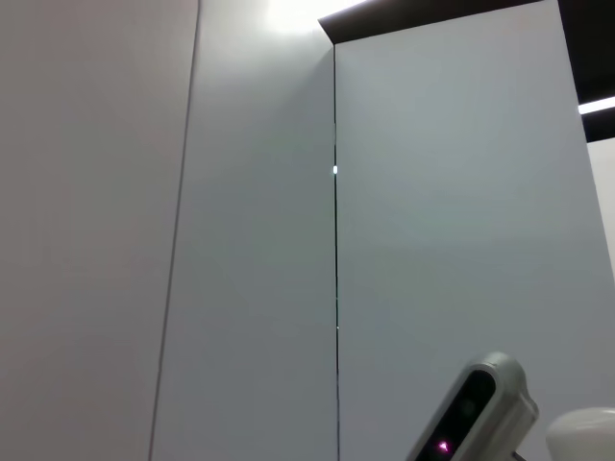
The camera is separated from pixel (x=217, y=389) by 60.2 cm.
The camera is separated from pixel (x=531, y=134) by 93.2 cm.
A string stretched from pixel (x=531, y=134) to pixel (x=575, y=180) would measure 10.2 cm.
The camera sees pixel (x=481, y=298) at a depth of 86.7 cm.
